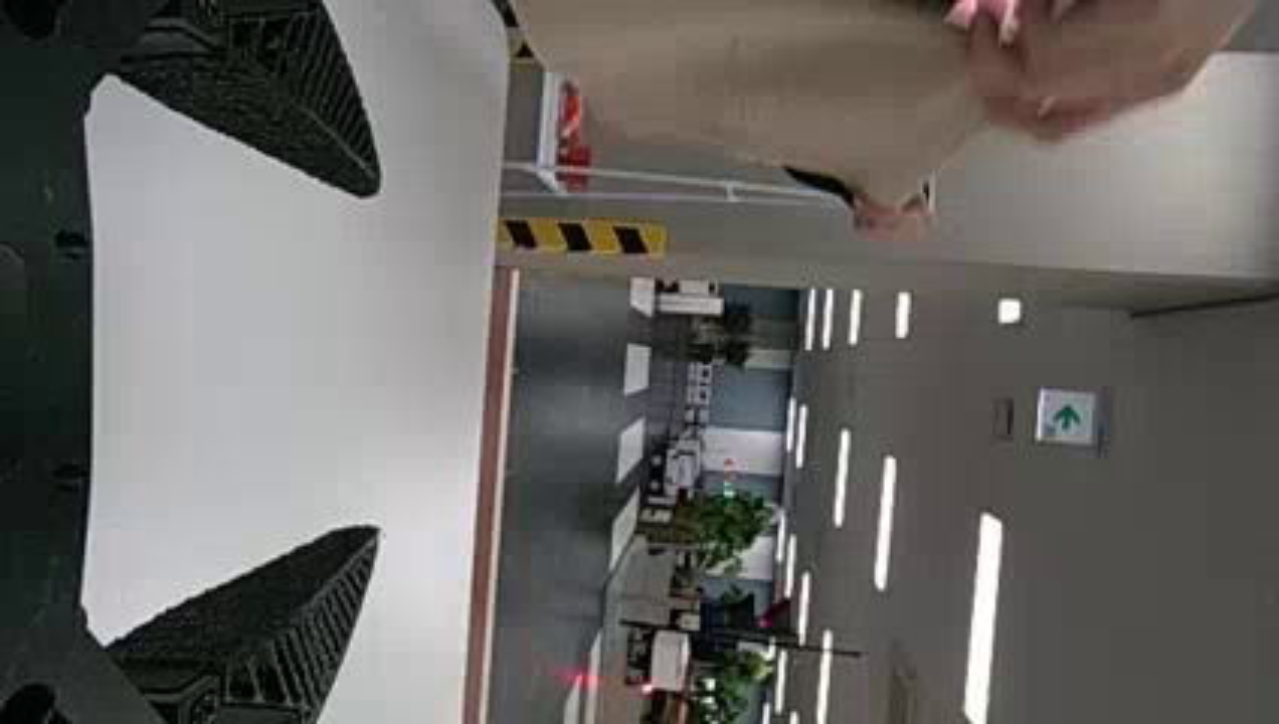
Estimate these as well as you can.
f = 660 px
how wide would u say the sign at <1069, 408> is 0.23 metres
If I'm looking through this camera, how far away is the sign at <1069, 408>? 2.85 metres
